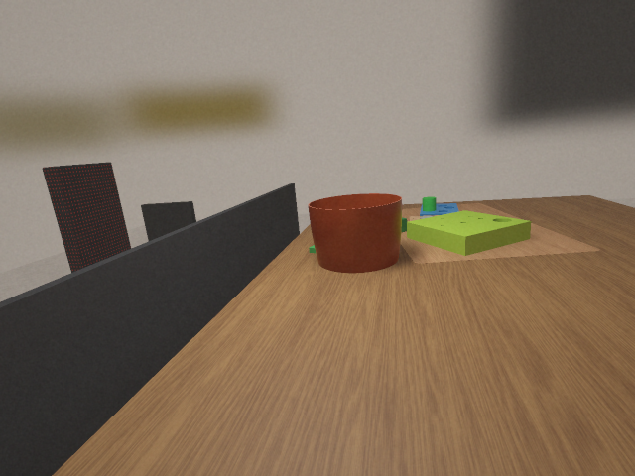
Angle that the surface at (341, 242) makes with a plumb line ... 5 degrees
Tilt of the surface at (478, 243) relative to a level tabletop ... 90 degrees
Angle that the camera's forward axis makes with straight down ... 75 degrees
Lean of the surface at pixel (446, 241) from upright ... 0 degrees
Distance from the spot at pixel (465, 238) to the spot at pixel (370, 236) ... 22 cm
